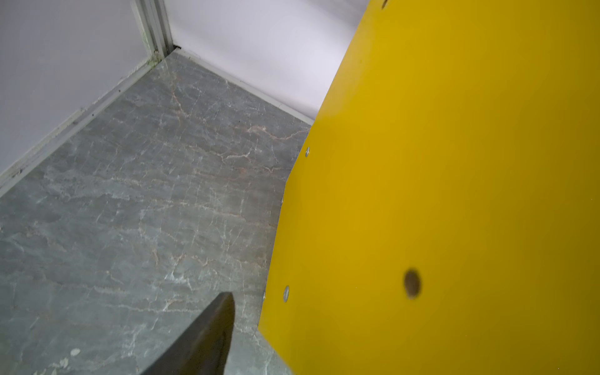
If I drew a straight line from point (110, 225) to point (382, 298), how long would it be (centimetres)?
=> ~33.2 centimetres
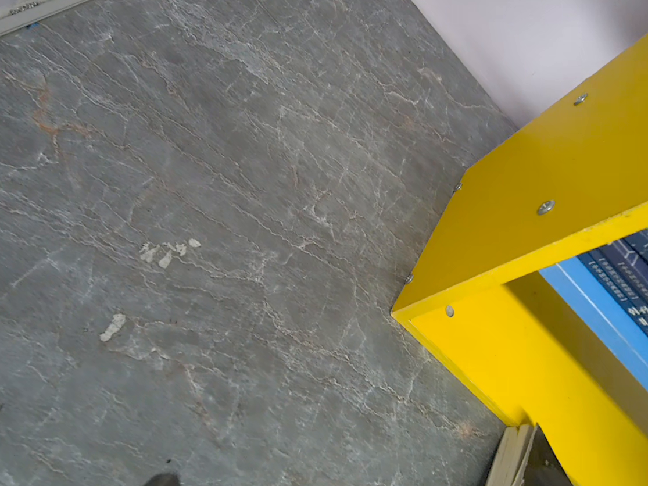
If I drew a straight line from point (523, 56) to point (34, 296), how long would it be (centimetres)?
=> ~54.6 centimetres
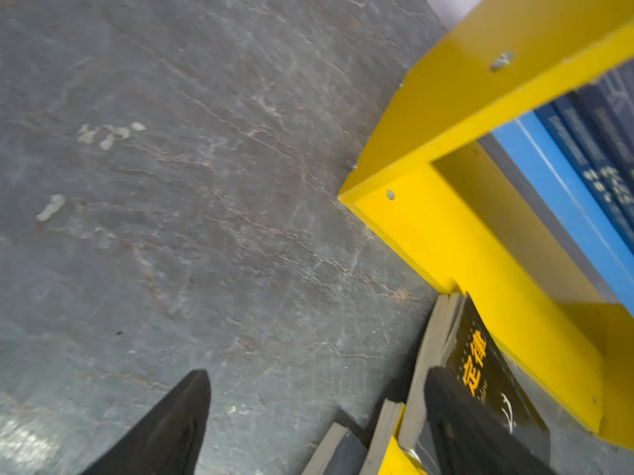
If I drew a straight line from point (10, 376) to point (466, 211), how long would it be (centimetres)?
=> ~39.5 centimetres
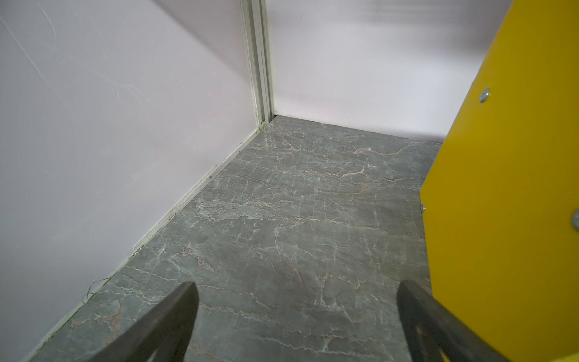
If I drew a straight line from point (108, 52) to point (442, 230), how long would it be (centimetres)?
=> ~37.6 centimetres
